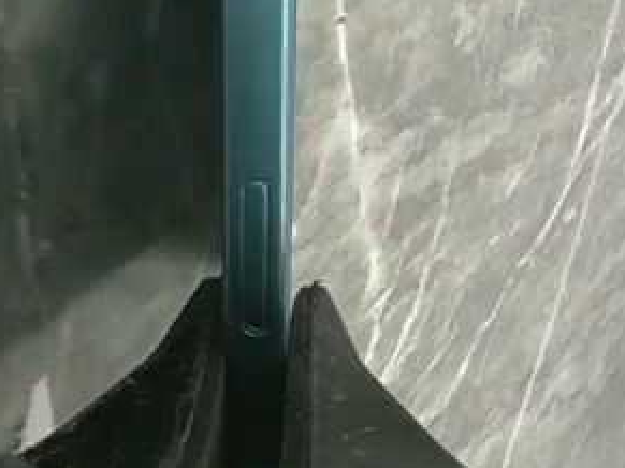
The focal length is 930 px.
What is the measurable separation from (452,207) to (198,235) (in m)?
0.093

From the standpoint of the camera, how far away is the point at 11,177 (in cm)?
13.5

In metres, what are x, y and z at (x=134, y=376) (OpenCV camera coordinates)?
(-0.019, 0.015, 0.101)

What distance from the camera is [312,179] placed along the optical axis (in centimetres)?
19.2

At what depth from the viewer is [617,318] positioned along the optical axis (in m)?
0.388

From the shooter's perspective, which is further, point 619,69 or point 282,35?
point 619,69

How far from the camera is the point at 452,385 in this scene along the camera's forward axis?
28.0cm

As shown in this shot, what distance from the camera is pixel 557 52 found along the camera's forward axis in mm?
261

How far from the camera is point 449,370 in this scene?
0.276 metres

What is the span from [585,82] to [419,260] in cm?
9.0

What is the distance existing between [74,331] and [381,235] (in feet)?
0.287

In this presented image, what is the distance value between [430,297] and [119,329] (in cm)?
10.9

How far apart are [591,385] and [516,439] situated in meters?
0.067

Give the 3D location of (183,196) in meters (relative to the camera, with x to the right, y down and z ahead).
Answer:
(-0.023, -0.007, 0.163)

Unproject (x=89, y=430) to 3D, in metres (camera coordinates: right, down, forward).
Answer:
(-0.021, 0.018, 0.087)

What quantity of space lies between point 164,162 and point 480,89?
105 millimetres

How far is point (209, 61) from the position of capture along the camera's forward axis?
0.156m

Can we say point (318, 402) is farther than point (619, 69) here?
No

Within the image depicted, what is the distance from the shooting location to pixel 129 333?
0.166 m

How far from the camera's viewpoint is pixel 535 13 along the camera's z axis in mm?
244
